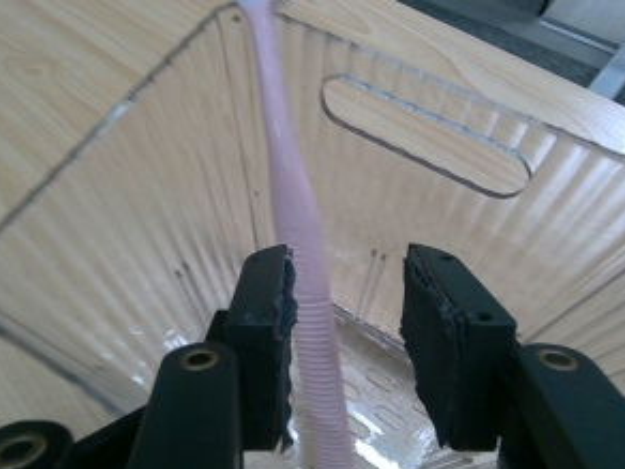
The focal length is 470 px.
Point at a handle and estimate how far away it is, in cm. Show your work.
Pixel: (435, 142)
Edge pixels: (322, 88), (526, 184)
Size in the image = √((526 - 322)² + (184 - 88)²) = 225 px
Actual size ≈ 12.2 cm
Depth = focal length × actual size / size in the image = 470 × 12.2 / 225 = 25.5 cm
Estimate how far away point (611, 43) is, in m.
1.227
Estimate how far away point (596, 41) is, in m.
1.230
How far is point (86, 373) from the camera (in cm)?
18.2
